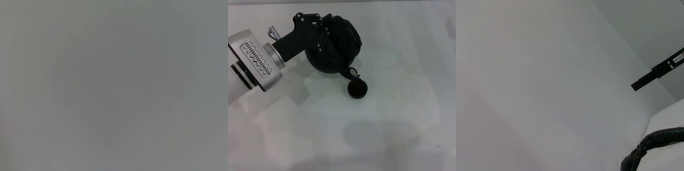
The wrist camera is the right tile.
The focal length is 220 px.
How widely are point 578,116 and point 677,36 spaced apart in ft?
2.07

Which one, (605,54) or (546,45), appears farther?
(605,54)

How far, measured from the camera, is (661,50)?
954 mm

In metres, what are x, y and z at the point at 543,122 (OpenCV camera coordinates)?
(-0.053, 0.079, 0.468)

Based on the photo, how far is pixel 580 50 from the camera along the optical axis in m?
0.71

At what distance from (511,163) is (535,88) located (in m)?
0.18

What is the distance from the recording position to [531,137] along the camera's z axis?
0.43 m

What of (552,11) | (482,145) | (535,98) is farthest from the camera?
(552,11)

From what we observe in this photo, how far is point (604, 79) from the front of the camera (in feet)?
2.36

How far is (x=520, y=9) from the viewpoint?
0.61 m

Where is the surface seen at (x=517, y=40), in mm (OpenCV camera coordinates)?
(-126, -115, 544)

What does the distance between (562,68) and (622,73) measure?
315mm

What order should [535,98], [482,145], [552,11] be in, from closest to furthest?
1. [482,145]
2. [535,98]
3. [552,11]

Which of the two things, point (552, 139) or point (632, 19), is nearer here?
point (552, 139)

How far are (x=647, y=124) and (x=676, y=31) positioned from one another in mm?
429

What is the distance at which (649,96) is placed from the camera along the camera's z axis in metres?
0.87

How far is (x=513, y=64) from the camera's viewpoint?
19.53 inches

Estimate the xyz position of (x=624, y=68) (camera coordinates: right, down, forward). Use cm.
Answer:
(21.9, -6.8, 84.7)

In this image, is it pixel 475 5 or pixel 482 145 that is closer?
pixel 482 145

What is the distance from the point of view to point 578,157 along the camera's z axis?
484 mm

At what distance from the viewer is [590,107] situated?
1.964 feet

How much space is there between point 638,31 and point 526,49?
1.968 ft

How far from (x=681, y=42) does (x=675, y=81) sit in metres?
0.17
